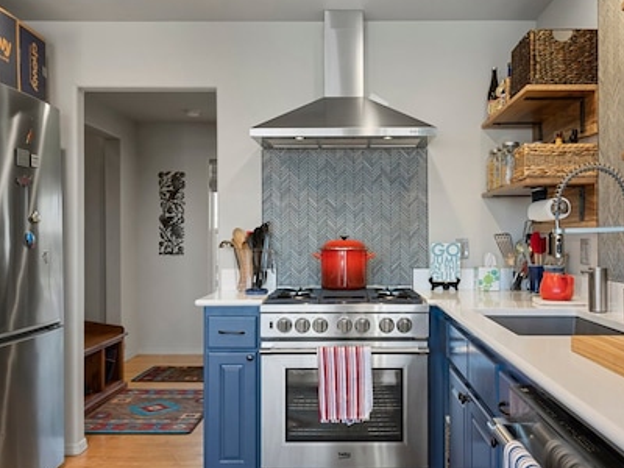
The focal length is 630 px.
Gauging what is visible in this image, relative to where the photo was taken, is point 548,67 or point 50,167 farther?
point 50,167

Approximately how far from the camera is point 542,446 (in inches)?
48.1

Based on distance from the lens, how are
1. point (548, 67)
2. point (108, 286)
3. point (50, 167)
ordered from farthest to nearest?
point (108, 286) > point (50, 167) > point (548, 67)

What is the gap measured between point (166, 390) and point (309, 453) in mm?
2441

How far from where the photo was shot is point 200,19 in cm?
357

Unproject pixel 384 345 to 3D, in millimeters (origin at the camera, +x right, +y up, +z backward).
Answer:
(333, -509, -2874)

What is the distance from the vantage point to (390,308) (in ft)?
9.40

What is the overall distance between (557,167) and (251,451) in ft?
6.13

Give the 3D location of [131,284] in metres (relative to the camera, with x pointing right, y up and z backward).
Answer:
(-1.78, -0.50, -6.39)

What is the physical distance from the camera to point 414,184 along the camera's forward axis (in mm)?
3586

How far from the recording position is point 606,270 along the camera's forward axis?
2271 millimetres

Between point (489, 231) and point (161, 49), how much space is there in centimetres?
212

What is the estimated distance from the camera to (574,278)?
2.88 m

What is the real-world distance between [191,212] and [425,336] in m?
4.13

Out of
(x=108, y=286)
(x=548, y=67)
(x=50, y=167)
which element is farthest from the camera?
(x=108, y=286)

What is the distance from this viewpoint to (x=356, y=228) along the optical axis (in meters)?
3.60

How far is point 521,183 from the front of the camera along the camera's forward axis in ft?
9.09

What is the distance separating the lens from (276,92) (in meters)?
3.61

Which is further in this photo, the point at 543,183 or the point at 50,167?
the point at 50,167

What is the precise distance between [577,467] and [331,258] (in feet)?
7.63

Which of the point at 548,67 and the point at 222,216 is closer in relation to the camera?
the point at 548,67

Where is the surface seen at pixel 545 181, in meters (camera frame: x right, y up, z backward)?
(1.00, 0.22, -2.68)

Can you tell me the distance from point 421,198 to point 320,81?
2.88 feet
